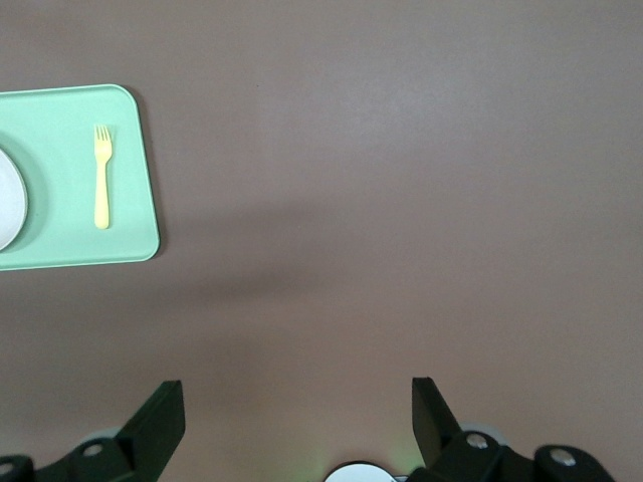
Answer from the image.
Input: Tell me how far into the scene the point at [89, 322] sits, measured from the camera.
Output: 652 millimetres
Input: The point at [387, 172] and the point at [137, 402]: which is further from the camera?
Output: the point at [137, 402]
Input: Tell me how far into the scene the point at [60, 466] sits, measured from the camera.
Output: 101 millimetres
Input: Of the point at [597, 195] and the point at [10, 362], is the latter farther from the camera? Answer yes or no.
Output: yes
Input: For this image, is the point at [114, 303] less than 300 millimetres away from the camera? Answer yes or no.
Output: no
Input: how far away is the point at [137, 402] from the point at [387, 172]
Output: 587 millimetres
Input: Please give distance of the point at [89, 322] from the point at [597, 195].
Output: 838 millimetres
